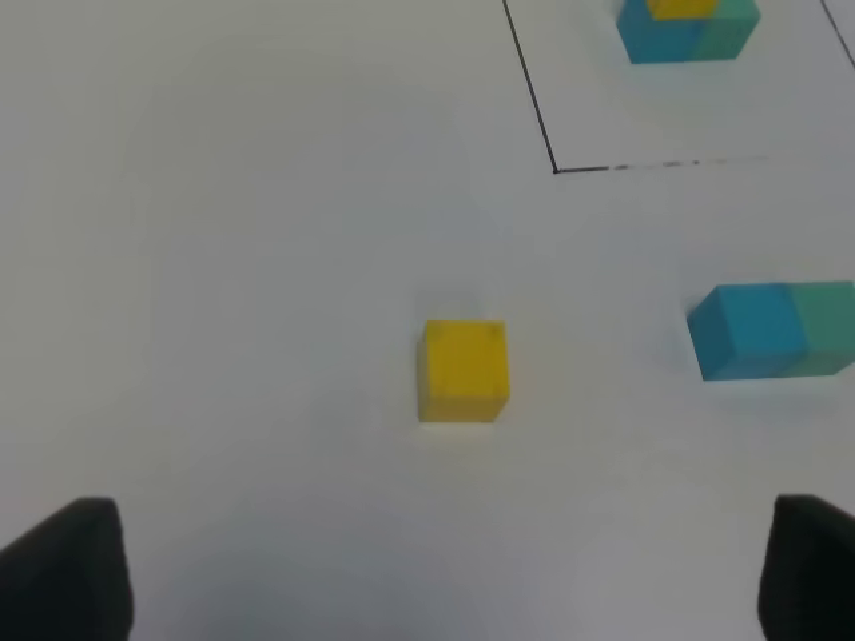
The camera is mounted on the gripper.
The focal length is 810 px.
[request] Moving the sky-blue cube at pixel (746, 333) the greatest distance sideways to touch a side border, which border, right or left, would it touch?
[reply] Left
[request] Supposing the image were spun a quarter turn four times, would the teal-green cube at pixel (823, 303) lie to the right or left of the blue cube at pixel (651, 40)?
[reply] Right
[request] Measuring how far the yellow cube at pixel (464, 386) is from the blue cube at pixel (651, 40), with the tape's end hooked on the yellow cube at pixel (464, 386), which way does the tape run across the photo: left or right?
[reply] Right
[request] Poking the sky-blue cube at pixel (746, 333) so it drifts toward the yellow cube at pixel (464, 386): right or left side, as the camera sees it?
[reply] Right
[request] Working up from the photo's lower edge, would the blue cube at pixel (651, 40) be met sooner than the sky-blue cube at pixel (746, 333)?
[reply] No
